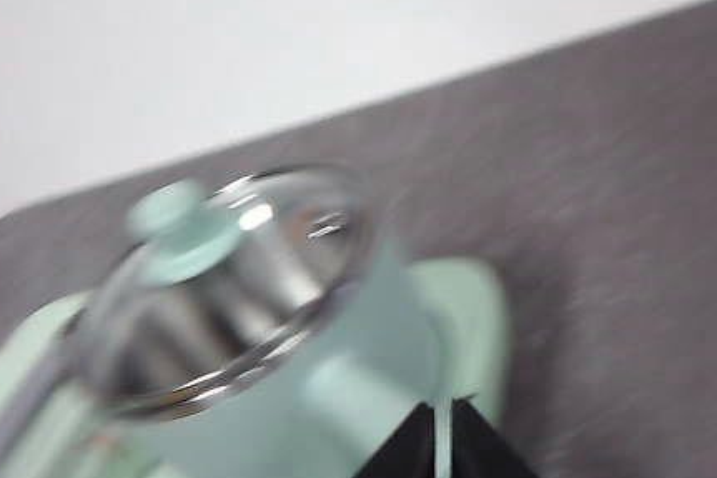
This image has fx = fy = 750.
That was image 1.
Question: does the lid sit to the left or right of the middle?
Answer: Left

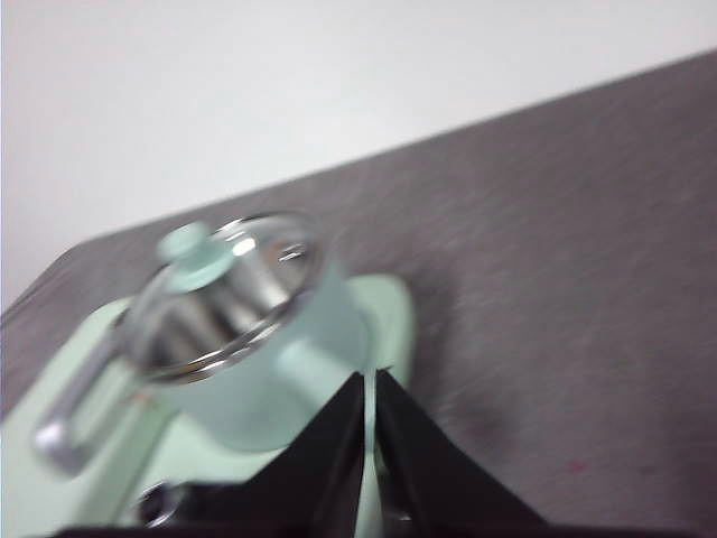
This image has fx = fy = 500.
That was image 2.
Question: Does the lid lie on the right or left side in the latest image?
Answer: Left

